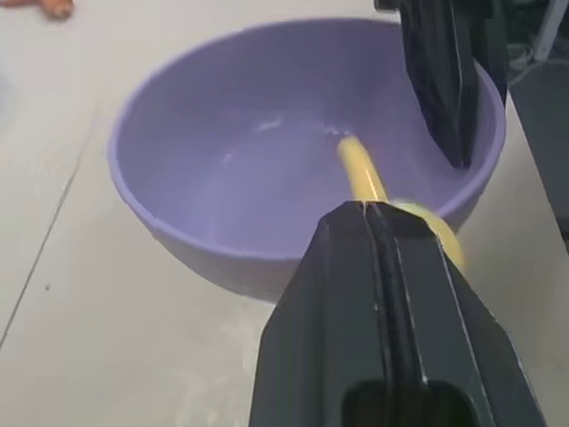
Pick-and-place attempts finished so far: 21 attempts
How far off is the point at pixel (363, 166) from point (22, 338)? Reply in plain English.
Point (22, 338) and the point at pixel (363, 166) are 25.8 cm apart.
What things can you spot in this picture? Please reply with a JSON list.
["purple bowl", "yellow curved object", "black gripper fingers", "pale tabletop", "orange-brown object at the top edge"]
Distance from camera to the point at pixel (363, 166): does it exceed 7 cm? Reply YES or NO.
YES
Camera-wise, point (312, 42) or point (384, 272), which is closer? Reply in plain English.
Of point (312, 42) and point (384, 272), nearest the camera position is point (384, 272).
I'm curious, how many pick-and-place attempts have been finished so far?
So far, 21 attempts have been finished.
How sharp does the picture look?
Rather soft and slightly blurry
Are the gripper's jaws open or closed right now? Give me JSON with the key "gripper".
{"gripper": "open"}
